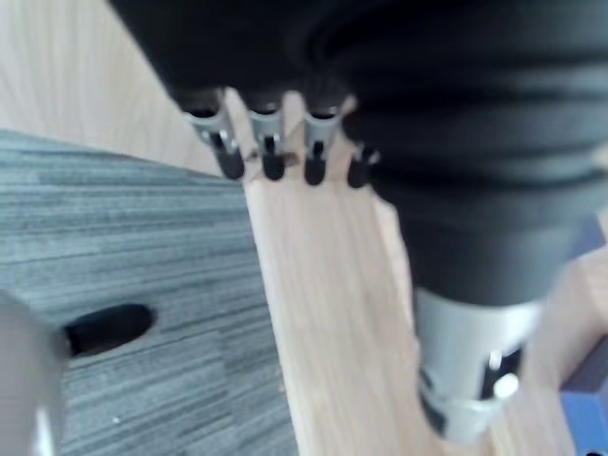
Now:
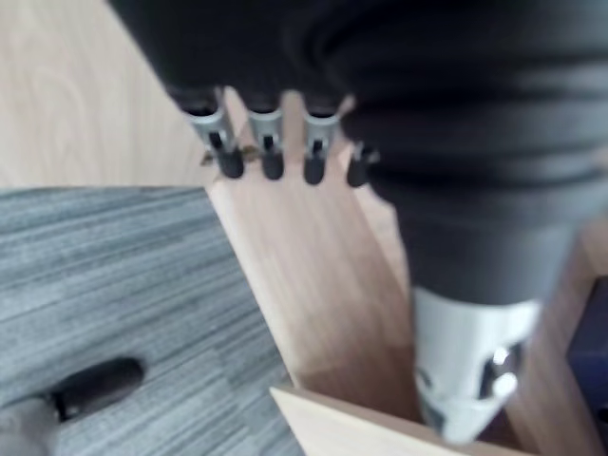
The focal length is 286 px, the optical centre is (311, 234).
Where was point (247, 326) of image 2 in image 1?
[253, 317]
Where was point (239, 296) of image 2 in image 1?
[251, 289]
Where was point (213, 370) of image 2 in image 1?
[213, 352]
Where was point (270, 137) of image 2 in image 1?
on the gripper
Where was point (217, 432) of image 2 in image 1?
[203, 413]
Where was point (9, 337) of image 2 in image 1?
[45, 275]
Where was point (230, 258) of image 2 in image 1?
[251, 252]
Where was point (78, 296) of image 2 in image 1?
[112, 253]
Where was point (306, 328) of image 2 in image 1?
[308, 332]
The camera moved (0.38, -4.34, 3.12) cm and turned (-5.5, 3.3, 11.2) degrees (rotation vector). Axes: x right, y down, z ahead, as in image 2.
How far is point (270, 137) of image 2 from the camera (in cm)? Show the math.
Match in image 1: it moves with the camera, so can't triangulate
Depth by eye ≈ 13.2 cm
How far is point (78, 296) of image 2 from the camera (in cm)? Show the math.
Match in image 1: (112, 253)
Lens distortion: small
Without the rotation = (112, 253) rotated by (5.5, -3.3, -11.2) degrees = (94, 267)
Shift in y = 267 − 296 = -29 px
Pixels from centre = 267 − 234 = 33 px
Depth = (focal length × move down − pixels from centre × move ahead) / shift = (286 × (-4.34) − 33 × 3.12) / (-29) = (-1241.24 − 102.96) / (-29) = -1344.2 / (-29) = 46.4 cm
